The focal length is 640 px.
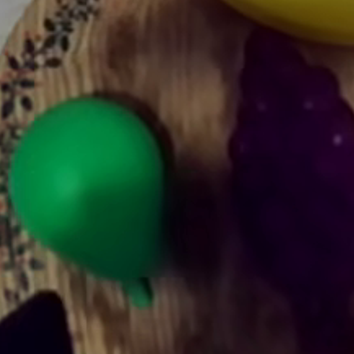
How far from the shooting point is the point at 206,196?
0.933ft

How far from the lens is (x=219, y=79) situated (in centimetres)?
28.5

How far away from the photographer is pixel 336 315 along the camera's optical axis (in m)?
0.275

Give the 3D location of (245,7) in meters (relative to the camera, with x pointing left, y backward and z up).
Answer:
(-0.028, -0.258, 0.071)

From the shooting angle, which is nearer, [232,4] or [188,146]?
[232,4]

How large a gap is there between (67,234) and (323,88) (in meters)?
0.114

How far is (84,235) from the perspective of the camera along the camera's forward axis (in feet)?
0.783

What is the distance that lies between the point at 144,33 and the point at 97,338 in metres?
0.140

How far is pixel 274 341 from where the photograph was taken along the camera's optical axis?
0.278 meters

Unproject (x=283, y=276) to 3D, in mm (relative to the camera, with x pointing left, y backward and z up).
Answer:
(-40, -240, -38)

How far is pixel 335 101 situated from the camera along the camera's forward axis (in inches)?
9.52

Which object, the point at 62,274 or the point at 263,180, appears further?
the point at 62,274

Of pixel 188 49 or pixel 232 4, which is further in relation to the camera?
pixel 188 49

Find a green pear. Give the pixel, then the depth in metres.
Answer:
(88, 186), 0.233 metres

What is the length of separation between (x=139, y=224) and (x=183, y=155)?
5.0cm

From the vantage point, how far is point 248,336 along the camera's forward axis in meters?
0.279

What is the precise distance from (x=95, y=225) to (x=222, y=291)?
75 millimetres

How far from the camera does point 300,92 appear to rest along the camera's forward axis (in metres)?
0.242
